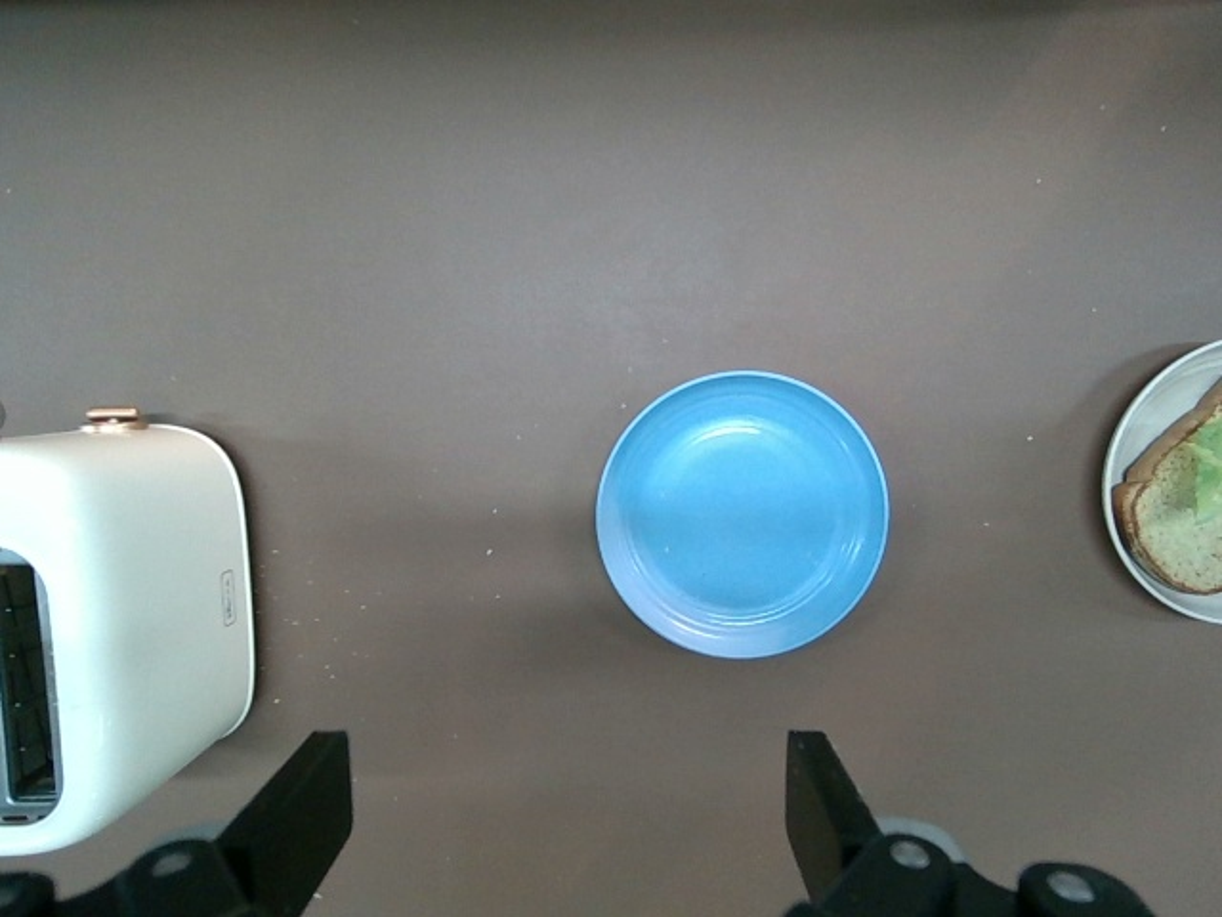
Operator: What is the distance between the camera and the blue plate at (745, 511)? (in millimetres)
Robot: 520 millimetres
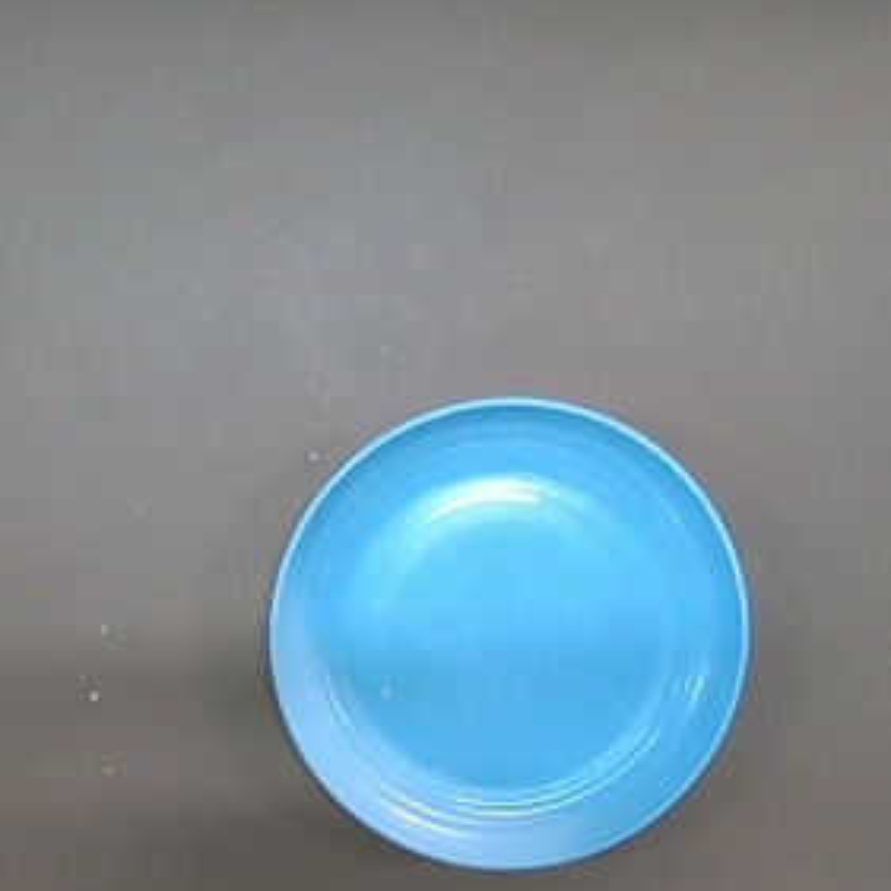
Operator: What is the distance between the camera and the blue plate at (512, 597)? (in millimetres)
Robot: 525 millimetres
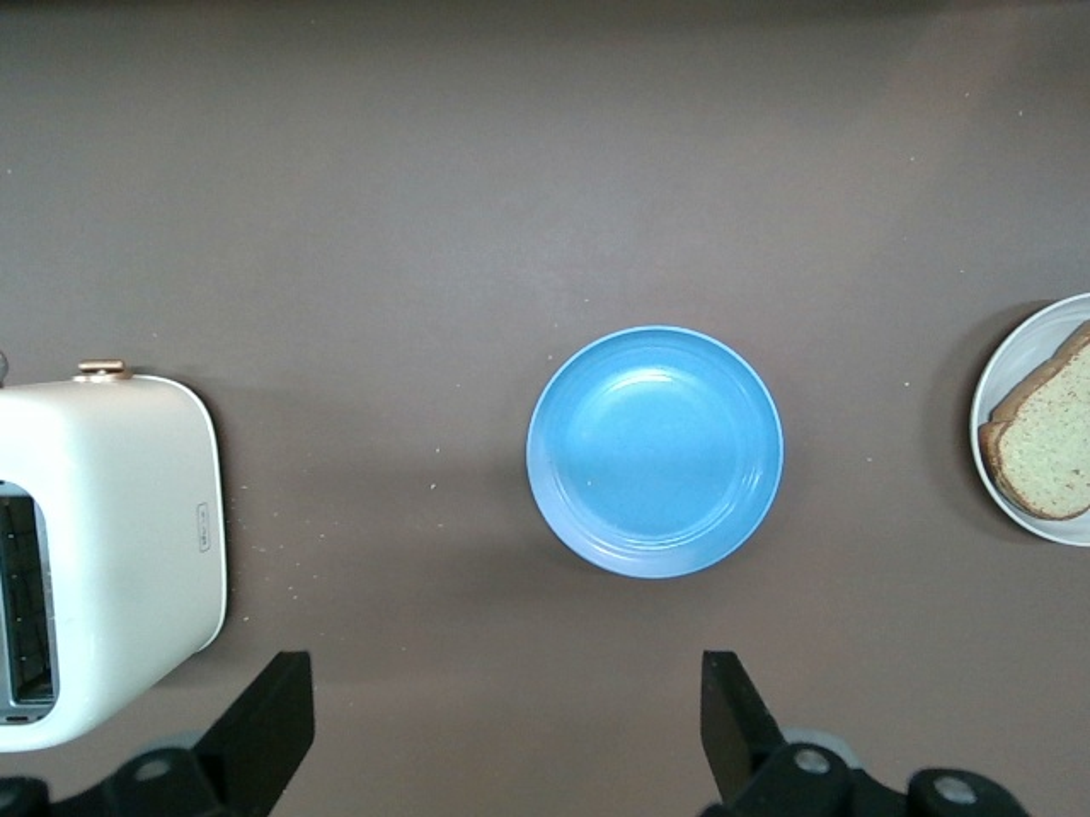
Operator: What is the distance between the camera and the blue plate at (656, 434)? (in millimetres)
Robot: 527 millimetres
